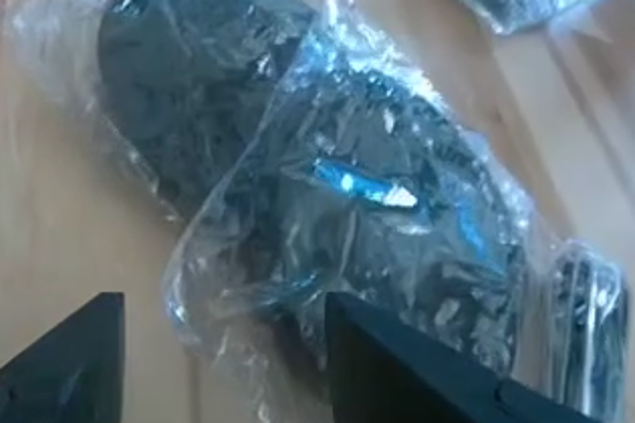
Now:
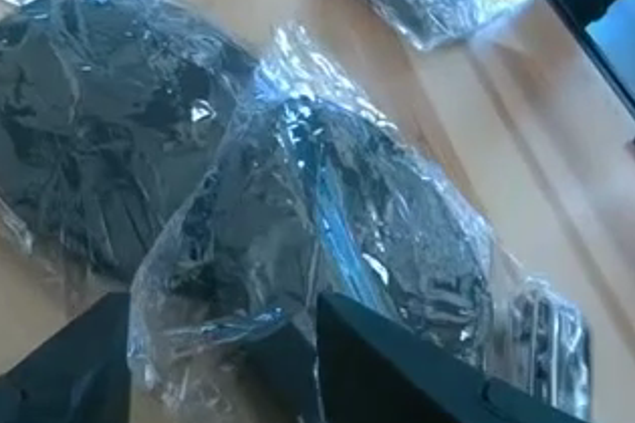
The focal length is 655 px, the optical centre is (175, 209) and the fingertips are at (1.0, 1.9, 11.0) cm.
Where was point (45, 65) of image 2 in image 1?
[163, 33]
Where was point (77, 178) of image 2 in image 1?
[194, 132]
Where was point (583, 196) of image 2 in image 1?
out of view
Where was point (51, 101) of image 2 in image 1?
[169, 65]
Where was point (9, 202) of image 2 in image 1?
[138, 149]
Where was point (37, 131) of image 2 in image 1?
[158, 90]
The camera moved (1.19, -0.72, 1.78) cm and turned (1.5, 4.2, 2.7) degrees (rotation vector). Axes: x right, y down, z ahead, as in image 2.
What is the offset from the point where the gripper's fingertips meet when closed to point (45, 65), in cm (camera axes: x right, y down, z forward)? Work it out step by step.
Match in image 1: (163, 33)
Lens distortion: small
With the camera's turn undone = (163, 33) rotated by (-1.5, -4.2, -2.7) degrees = (107, 52)
Parallax in x = 107 − 45 = 62 px
Pixels from centre = 107 − 175 = -68 px
Depth = (focal length × move right − pixels from centre × move ahead) ÷ parallax = (655 × 1.19 − (-68) × 1.78) ÷ 62 = (779.45 − (-121.04)) ÷ 62 = 900.49 ÷ 62 = 14.5 cm
Right of the camera = (x − centre x) × depth ÷ focal length = (45 − 175) × 14.5 ÷ 655 = -2.9 cm
Down from the camera = (y − centre y) × depth ÷ focal length = (65 − 209) × 14.5 ÷ 655 = -3.2 cm
Offset = (right, down, depth) − fingertips = (-2.9, -3.2, 14.5) − (1.0, 1.9, 11.0) = (-3.9, -5.1, 3.5) cm
Between the fingers? no
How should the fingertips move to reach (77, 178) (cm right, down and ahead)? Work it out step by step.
Match in image 1: (194, 132)
Lens distortion: small
With the camera's turn undone = (194, 132) rotated by (-1.5, -4.2, -2.7) degrees = (143, 150)
Parallax in x = 143 − 77 = 66 px
Pixels from centre = 143 − 175 = -32 px
Depth = (focal length × move right − pixels from centre × move ahead) ÷ parallax = (655 × 1.19 − (-32) × 1.78) ÷ 66 = (779.45 − (-56.96)) ÷ 66 = 836.41 ÷ 66 = 12.7 cm
Right of the camera = (x − centre x) × depth ÷ focal length = (77 − 175) × 12.7 ÷ 655 = -1.9 cm
Down from the camera = (y − centre y) × depth ÷ focal length = (178 − 209) × 12.7 ÷ 655 = -0.6 cm
Offset = (right, down, depth) − fingertips = (-1.9, -0.6, 12.7) − (1.0, 1.9, 11.0) = (-2.9, -2.5, 1.7) cm
Between the fingers? no
